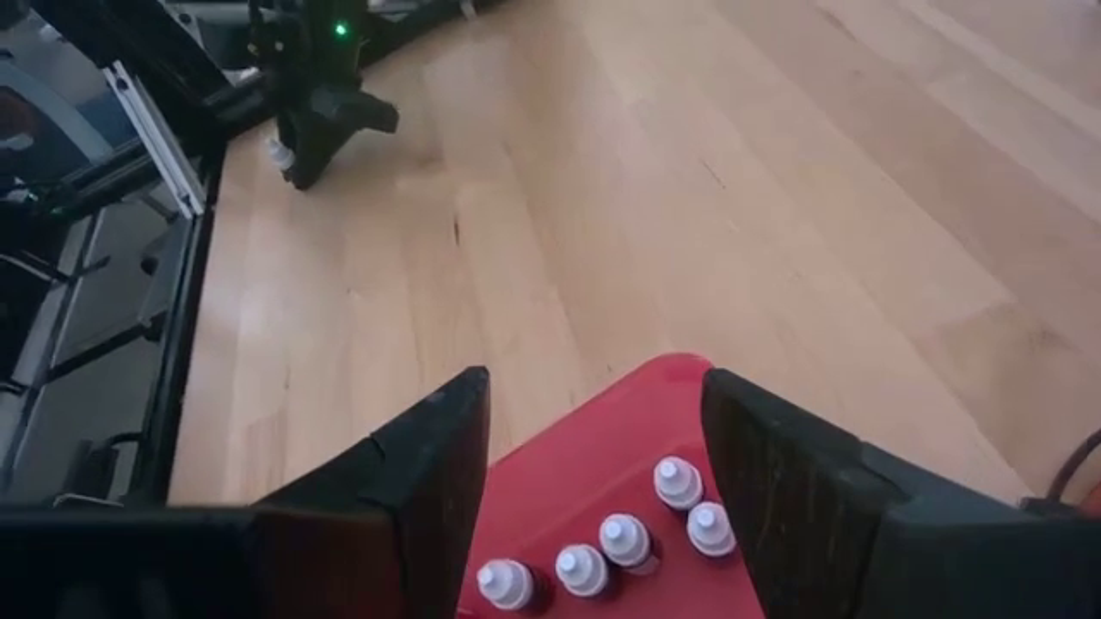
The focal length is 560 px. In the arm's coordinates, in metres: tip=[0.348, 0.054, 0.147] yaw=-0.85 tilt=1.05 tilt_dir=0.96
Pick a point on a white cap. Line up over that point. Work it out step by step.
White cap: at (709, 525)
Spot straight below the gripper: (705, 547)
Error right in the picture ≈ 0.003 m
Error up in the picture ≈ 0.005 m
Picture right, in the arm's axes = (cos(yaw), sin(yaw)) = (cos(-0.85), sin(-0.85)) = (0.660, -0.751)
Picture up, in the arm's axes = (-sin(yaw), cos(yaw)) = (0.751, 0.660)
Move = error right × picture right + error up × picture up = 0.003 × (0.660, -0.751) + 0.005 × (0.751, 0.660) = (0.006, 0.001) m
Target = tip + move = (0.348, 0.054) + (0.006, 0.001) = (0.354, 0.055) m
Length of the move = √(0.006² + 0.001²) = 0.006 m
Already lined up (within 0.02 m)? 0.006 < 0.02, so yes
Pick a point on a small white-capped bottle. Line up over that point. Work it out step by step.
Small white-capped bottle: at (625, 535)
Spot straight below the gripper: (705, 547)
Error right in the picture ≈ -0.027 m
Error up in the picture ≈ 0.005 m
Picture right, in the arm's axes = (cos(yaw), sin(yaw)) = (cos(-0.85), sin(-0.85)) = (0.660, -0.751)
Picture up, in the arm's axes = (-sin(yaw), cos(yaw)) = (0.751, 0.660)
Move = error right × picture right + error up × picture up = -0.027 × (0.660, -0.751) + 0.005 × (0.751, 0.660) = (-0.014, 0.024) m
Target = tip + move = (0.348, 0.054) + (-0.014, 0.024) = (0.334, 0.078) m
Length of the move = √((-0.014)² + 0.024²) = 0.028 m
Already lined up (within 0.02 m)? 0.028 ≥ 0.02, so no
